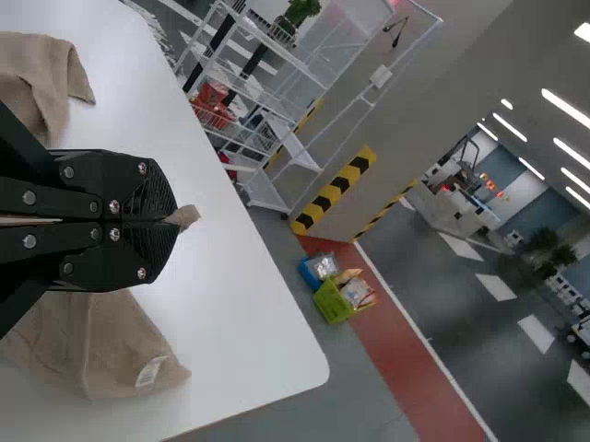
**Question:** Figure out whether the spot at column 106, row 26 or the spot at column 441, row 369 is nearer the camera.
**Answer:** spot at column 106, row 26

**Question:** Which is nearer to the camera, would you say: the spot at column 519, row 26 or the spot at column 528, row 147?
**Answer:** spot at column 519, row 26

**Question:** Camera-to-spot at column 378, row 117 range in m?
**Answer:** 2.34

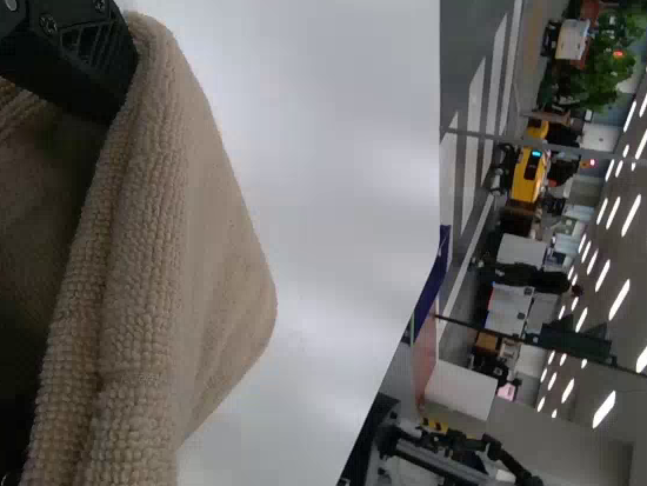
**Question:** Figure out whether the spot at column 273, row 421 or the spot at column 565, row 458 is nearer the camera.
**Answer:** spot at column 273, row 421

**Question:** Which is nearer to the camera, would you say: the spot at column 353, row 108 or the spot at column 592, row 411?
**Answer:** spot at column 353, row 108

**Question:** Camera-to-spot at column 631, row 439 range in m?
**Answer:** 5.43

